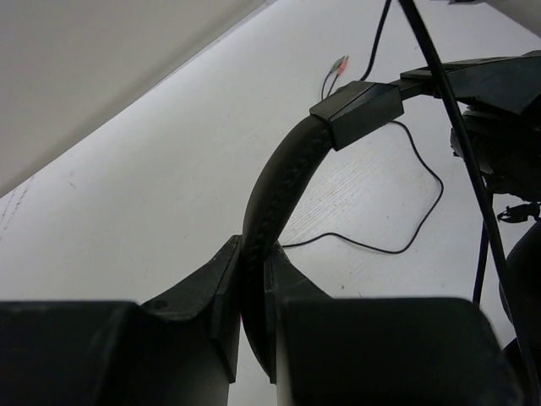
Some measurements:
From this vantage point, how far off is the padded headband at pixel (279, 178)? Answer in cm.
Approximately 10.8 cm.
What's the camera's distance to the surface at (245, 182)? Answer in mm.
Approximately 551 mm.
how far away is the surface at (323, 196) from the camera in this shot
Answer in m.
Approximately 0.535 m.
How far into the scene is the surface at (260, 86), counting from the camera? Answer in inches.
Approximately 23.8 in.
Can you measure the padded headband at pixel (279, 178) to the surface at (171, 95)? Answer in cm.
Approximately 57.3 cm.
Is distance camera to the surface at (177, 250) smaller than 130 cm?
Yes.
